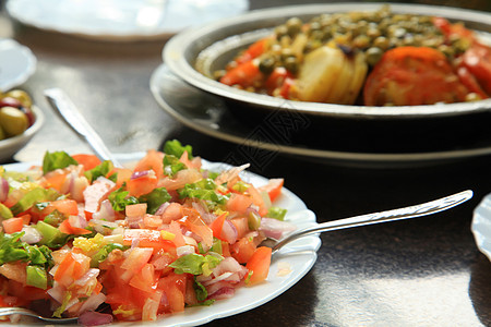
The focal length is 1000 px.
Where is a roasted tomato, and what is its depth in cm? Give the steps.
Position in the image: (412, 79)
Edges: (367, 80), (458, 79)
Span in the image = sqrt((458 - 367)**2 + (80 - 79)**2) = 91 px
True span ~ 7.0 cm
Depth = focal length * true span / span in the image = 1000 * 7.0 / 91 = 76.9 cm
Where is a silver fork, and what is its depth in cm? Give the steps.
Position in the image: (378, 218)
Edges: (262, 244), (471, 196)
Span in the image = sqrt((471 - 262)**2 + (244 - 196)**2) = 214 px
True span ~ 12.1 cm
Depth = focal length * true span / span in the image = 1000 * 12.1 / 214 = 56.5 cm
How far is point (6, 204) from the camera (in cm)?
57.4
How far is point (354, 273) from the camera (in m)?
0.606
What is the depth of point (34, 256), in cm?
51.9
